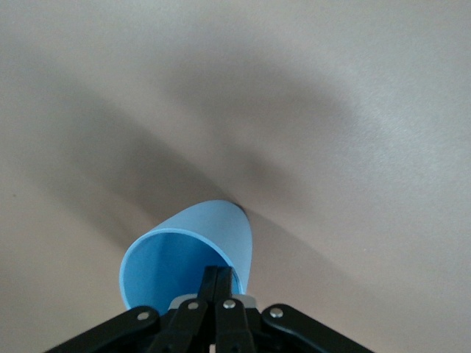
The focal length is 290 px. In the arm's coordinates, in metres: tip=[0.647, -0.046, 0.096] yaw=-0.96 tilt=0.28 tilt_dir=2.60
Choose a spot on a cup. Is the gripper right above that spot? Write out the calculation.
Cup: pixel (164, 264)
Spot straight below the gripper: (244, 233)
Gap right in the image ≈ -0.054 m
Gap up in the image ≈ -0.017 m
Image right, in the arm's axes = (cos(yaw), sin(yaw)) = (cos(-0.96), sin(-0.96)) = (0.574, -0.819)
Image up, in the arm's axes = (-sin(yaw), cos(yaw)) = (0.819, 0.574)
Move = gap right × image right + gap up × image up = -0.054 × (0.574, -0.819) + (-0.017) × (0.819, 0.574) = (-0.045, 0.034) m
Target = tip + move = (0.647, -0.046) + (-0.045, 0.034) = (0.602, -0.012) m
Distance to move = √((-0.045)² + 0.034²) = 0.056 m
Lined up (within 0.02 m)? 0.056 ≥ 0.02, so no
